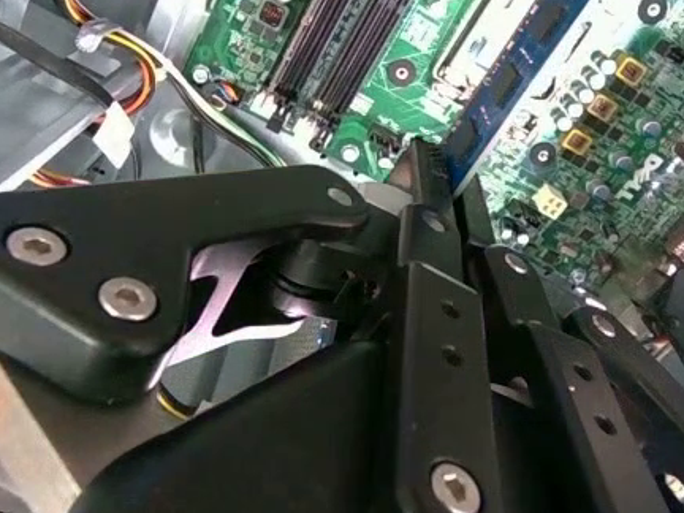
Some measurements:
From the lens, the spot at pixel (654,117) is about 266 millimeters away.
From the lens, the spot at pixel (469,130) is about 155 millimeters away.
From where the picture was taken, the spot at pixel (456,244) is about 121 millimeters away.
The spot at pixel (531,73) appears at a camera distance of 137 millimeters.
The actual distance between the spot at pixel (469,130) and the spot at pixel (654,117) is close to 157 millimeters.
